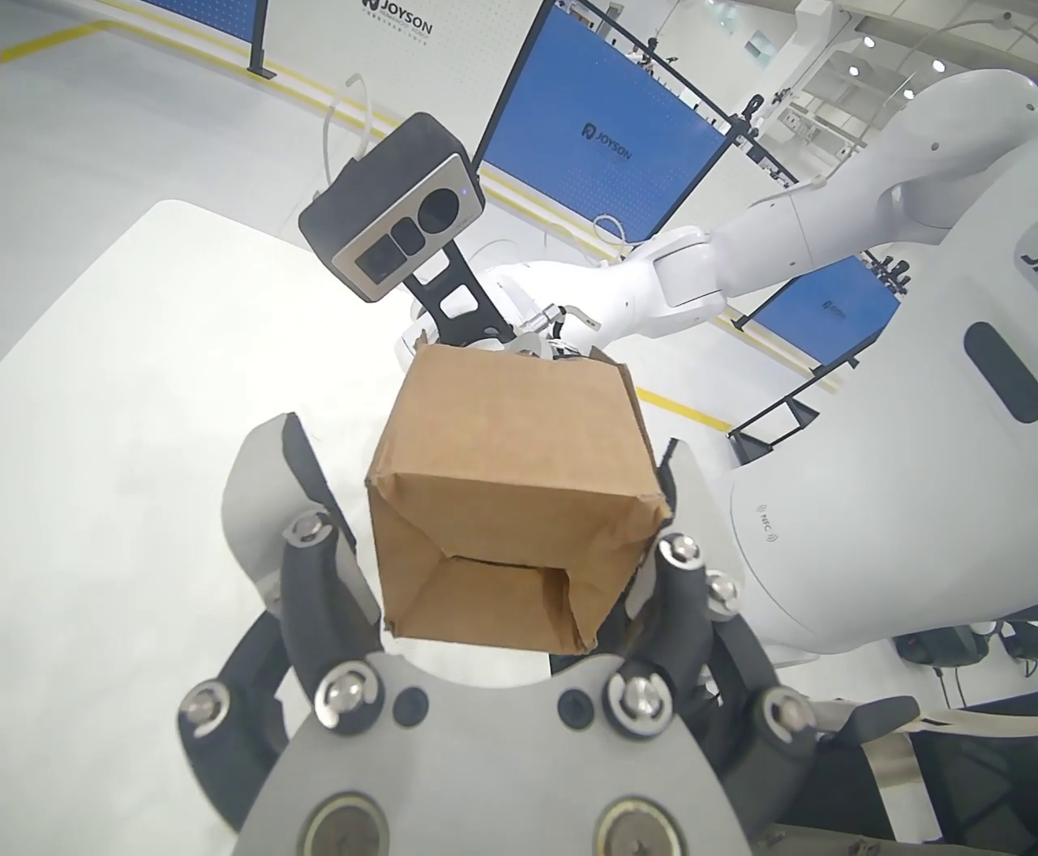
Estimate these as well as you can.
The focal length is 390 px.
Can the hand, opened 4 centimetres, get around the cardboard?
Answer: No.
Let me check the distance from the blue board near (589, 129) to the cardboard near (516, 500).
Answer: The cardboard near (516, 500) lies at a distance from the blue board near (589, 129) of about 321 centimetres.
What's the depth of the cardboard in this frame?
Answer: The camera sees the cardboard at a depth of 10 centimetres.
